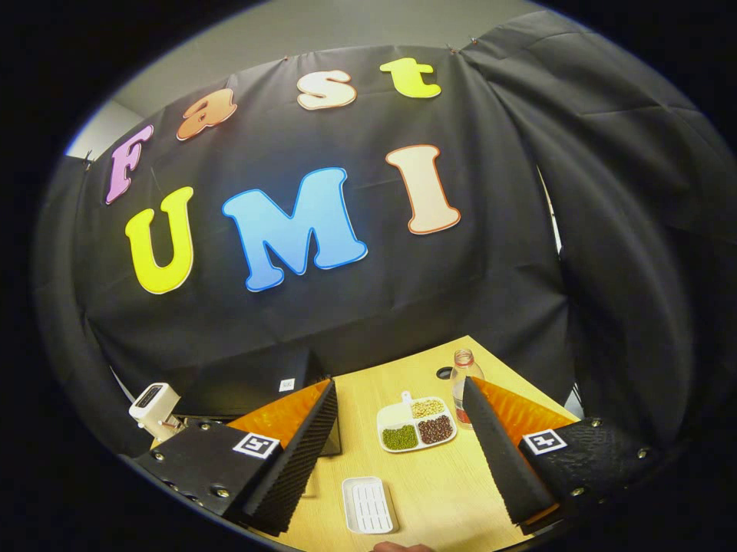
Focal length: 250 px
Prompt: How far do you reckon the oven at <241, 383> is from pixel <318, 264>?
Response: 377 mm

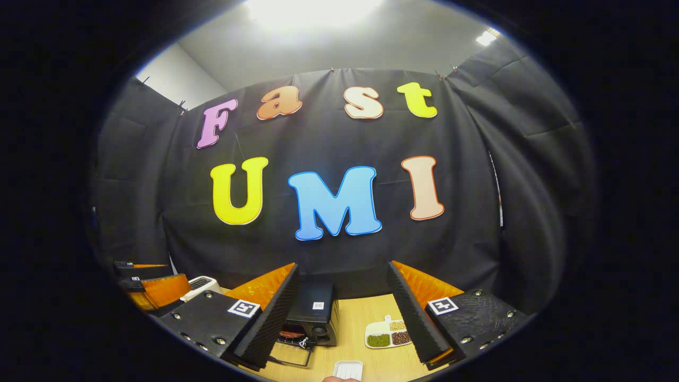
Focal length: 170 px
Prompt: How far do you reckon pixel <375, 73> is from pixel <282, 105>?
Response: 550 mm

